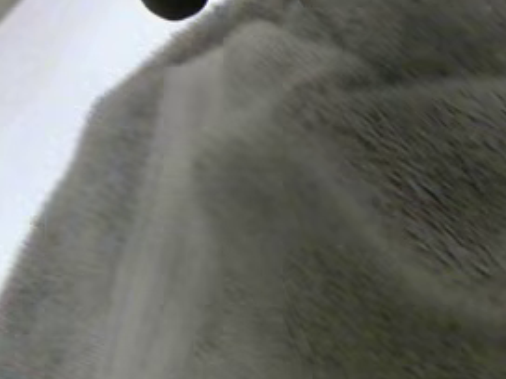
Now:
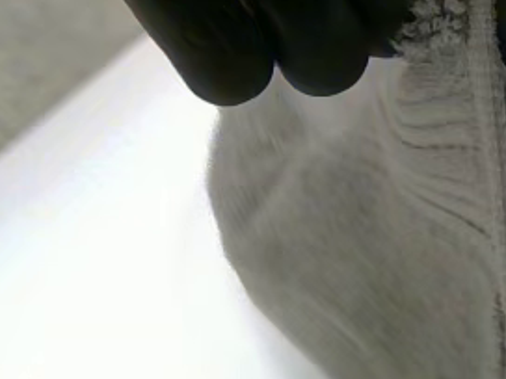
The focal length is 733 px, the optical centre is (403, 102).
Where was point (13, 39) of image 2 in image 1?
out of view
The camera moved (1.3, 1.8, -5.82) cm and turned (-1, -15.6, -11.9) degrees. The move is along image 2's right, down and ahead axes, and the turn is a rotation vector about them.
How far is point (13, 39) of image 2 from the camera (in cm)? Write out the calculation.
In image 1: out of view, so can't triangulate
Depth ~ 58.4 cm
